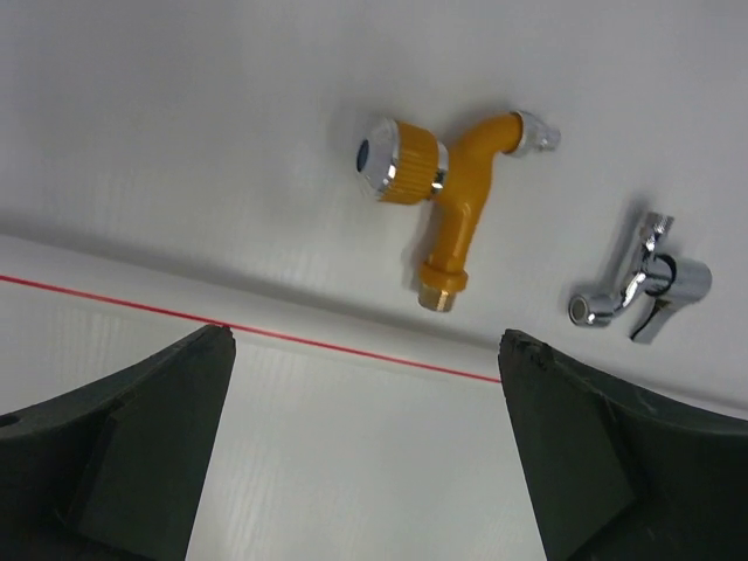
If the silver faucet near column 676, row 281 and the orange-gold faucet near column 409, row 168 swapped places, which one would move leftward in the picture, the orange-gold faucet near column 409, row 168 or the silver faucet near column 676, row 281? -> The silver faucet
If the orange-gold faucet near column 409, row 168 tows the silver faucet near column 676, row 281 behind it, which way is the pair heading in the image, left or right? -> Left
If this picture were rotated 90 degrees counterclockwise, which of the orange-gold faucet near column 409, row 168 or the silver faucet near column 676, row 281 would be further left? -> The orange-gold faucet
